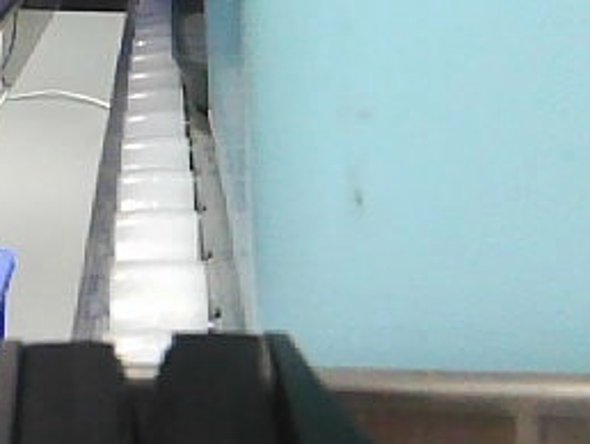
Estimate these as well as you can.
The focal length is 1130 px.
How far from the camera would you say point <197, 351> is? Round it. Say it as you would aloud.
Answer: Eleven centimetres.
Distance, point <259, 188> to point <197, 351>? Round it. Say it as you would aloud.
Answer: Twelve centimetres.
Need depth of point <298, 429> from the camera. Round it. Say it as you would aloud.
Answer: Ten centimetres.
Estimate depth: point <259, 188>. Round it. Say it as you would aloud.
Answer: Twenty-three centimetres.
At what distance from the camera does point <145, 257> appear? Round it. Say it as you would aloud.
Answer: Thirty-two centimetres.
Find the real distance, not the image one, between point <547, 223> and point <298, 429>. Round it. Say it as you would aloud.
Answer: Fifteen centimetres.
